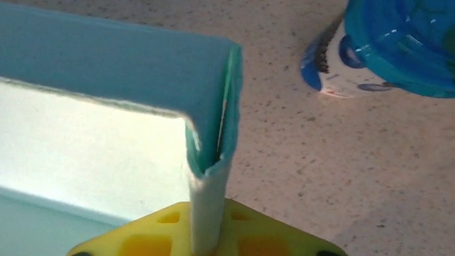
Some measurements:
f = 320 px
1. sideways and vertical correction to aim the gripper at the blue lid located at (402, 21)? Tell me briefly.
Just 10.8 centimetres to the right and 3.4 centimetres up.
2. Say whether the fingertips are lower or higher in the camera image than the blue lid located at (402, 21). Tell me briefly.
In the camera image, the fingertips appear lower than the blue lid located at (402, 21).
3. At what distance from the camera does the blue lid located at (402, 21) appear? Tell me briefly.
It's roughly 17.1 centimetres from the lens.
